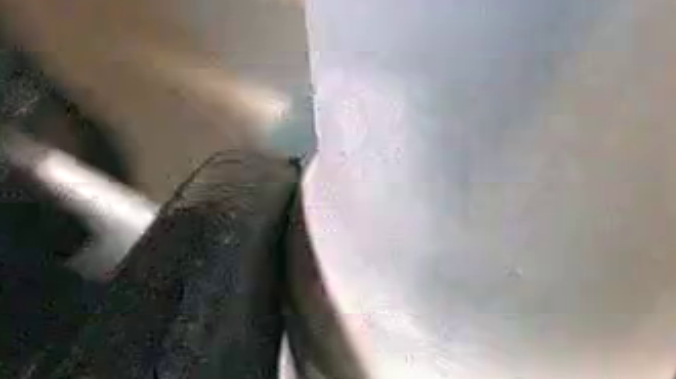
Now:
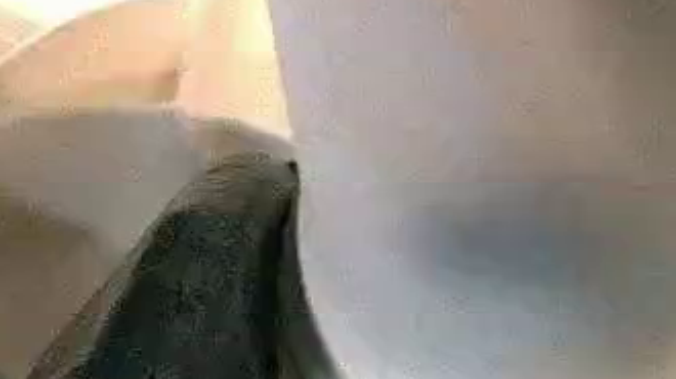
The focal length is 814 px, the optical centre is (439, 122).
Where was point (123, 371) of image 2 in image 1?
on the gripper
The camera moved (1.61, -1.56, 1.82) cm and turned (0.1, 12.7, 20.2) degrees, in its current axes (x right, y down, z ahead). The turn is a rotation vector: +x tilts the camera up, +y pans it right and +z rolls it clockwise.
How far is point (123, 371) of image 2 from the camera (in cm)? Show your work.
Match in image 1: it moves with the camera, so can't triangulate
Depth ~ 6.0 cm
